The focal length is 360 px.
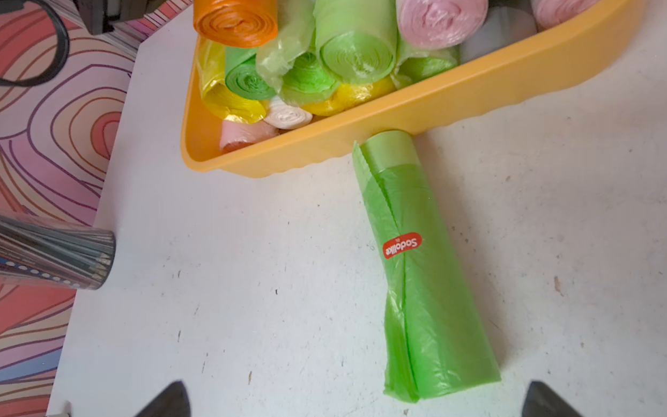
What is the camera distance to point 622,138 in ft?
0.594

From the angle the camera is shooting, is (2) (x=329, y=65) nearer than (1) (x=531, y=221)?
No

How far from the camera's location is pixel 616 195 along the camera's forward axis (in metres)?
0.178

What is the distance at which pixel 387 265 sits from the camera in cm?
21.1

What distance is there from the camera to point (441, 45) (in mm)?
207

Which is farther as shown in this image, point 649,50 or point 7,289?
point 7,289

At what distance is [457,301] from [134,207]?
51.0 cm

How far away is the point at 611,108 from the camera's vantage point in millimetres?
187

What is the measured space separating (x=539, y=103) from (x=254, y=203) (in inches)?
10.48

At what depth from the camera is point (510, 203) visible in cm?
21.1

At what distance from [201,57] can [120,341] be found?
360mm

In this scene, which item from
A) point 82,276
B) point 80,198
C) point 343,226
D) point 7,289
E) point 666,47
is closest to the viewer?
point 666,47

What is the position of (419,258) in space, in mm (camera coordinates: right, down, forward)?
(49, 26, 201)

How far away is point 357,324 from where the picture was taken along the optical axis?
260 mm

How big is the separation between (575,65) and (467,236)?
0.105m

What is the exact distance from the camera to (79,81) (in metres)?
0.687

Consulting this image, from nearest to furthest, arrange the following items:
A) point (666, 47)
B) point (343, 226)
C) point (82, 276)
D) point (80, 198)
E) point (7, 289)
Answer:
point (666, 47), point (343, 226), point (82, 276), point (7, 289), point (80, 198)

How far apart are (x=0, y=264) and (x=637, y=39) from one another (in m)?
0.654

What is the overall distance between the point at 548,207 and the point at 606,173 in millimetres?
32

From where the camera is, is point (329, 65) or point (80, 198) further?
point (80, 198)

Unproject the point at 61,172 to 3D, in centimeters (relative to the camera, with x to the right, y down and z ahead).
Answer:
(-47.3, -6.0, 65.9)

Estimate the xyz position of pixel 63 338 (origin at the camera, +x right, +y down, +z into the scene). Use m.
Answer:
(-0.454, 0.204, 0.645)

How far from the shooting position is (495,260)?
20.9 cm
